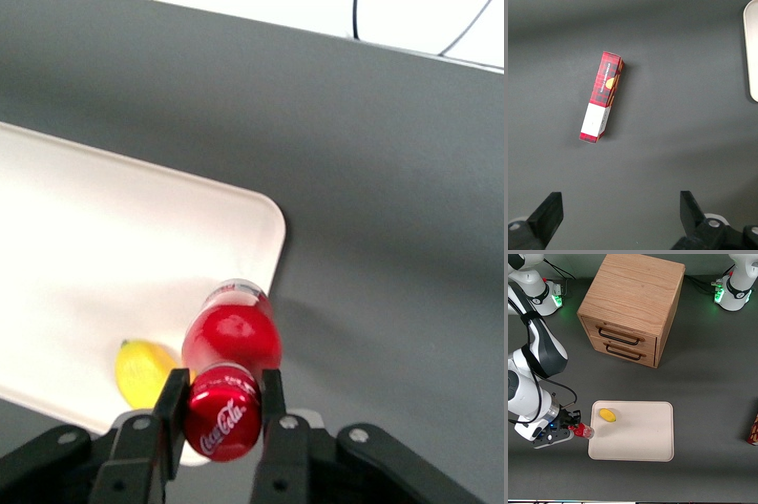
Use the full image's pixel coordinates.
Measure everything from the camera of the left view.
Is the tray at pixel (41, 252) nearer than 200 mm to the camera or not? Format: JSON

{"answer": false}

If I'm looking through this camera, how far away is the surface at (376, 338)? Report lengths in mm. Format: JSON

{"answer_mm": 376}

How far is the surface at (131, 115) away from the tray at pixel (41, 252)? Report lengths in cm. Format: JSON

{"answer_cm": 16.6}

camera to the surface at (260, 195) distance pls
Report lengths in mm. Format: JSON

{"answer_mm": 383}

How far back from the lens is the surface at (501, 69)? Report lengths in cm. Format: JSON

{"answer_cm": 37.1}

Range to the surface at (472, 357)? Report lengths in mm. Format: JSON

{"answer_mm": 369}

